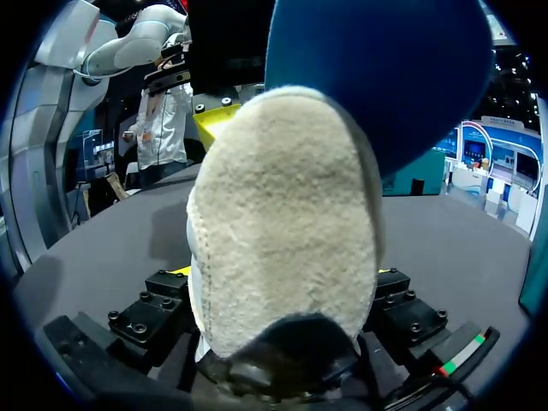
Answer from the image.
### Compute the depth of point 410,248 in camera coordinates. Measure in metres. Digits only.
0.176

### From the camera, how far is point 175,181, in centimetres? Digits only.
52.0

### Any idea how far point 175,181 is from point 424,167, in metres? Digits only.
0.753

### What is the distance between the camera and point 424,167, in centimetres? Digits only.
37.6

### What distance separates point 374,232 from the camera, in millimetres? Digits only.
49

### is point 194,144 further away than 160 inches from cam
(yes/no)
No

